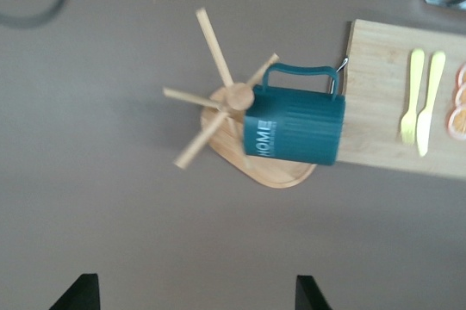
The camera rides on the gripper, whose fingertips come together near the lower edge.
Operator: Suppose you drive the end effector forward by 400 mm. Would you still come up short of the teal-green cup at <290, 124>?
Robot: no
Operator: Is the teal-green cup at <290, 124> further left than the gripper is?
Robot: no
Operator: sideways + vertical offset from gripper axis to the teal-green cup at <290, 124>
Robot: right: 81 mm; up: 91 mm
